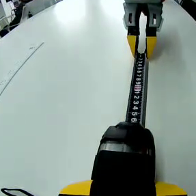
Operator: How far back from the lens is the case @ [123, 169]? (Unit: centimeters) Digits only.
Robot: 8.1
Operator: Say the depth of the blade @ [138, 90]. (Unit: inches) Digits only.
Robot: 9.1
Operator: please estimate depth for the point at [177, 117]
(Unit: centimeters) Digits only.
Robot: 18.8
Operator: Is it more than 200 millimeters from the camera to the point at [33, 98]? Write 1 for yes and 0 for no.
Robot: 1
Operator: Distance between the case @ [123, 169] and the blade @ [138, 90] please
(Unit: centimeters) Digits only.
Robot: 16.9
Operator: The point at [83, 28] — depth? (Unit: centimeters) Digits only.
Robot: 48.9
